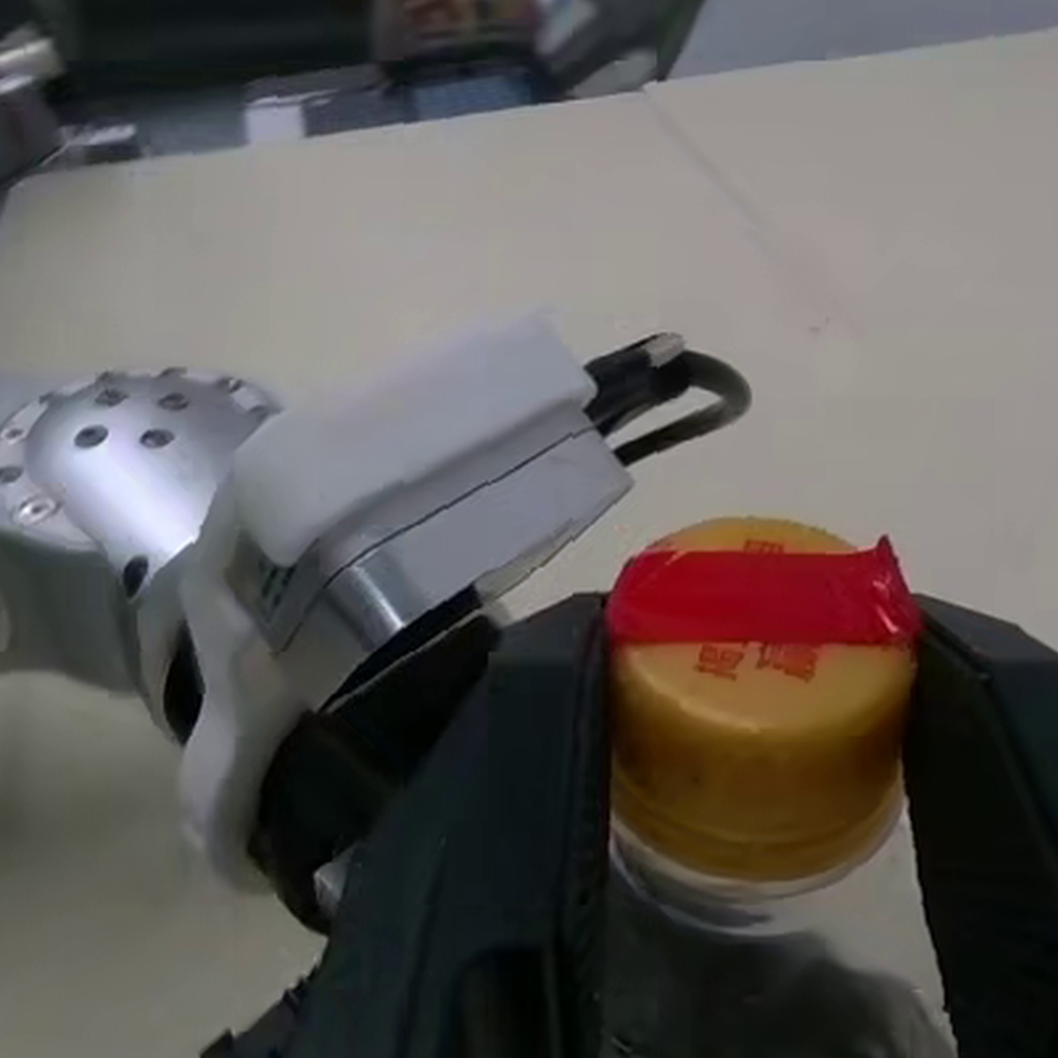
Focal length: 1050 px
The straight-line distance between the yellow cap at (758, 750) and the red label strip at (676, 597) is 1.5 cm.
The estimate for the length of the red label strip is 2.6 cm.
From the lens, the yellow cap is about 8.3 cm away.
